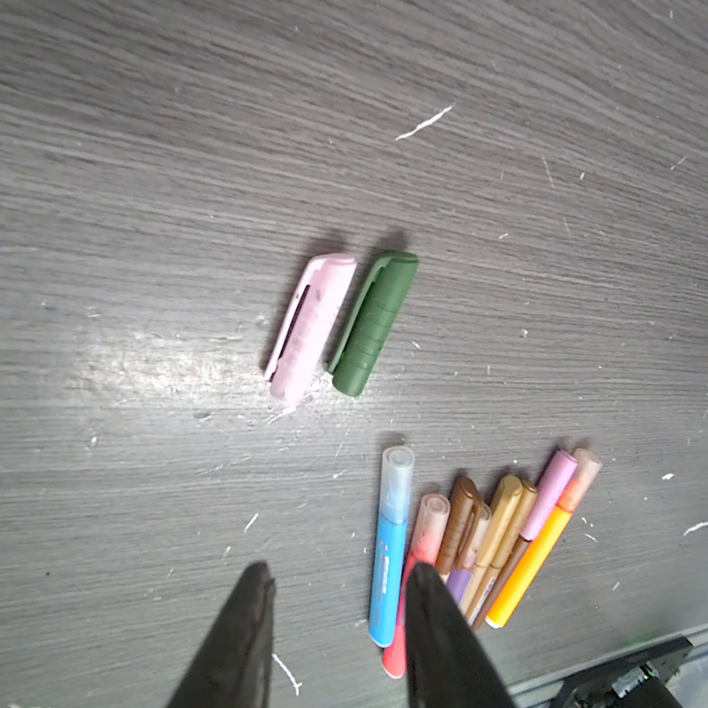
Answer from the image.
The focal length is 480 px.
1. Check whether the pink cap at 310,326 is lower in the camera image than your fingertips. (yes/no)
No.
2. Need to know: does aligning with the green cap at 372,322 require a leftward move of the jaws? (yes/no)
No.
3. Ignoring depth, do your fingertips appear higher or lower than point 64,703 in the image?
Higher.
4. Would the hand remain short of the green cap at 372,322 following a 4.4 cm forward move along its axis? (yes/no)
Yes.
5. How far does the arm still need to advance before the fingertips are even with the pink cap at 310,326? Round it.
About 9 cm.
